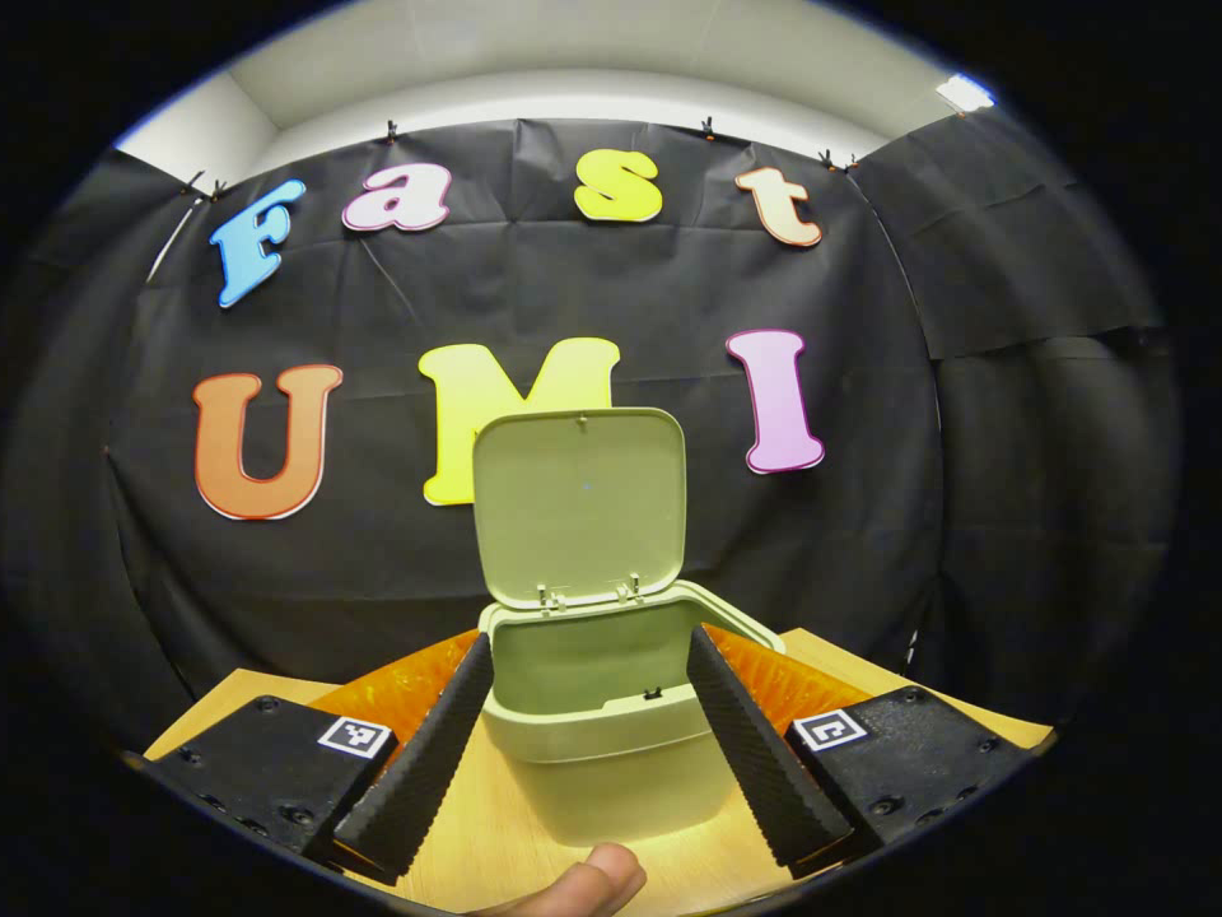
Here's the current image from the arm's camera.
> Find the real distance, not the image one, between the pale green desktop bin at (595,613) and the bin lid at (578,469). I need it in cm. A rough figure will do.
The distance is about 14 cm.
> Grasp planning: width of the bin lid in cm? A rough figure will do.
Looks like 18 cm.
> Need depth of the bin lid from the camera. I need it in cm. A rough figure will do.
Roughly 33 cm from the viewpoint.
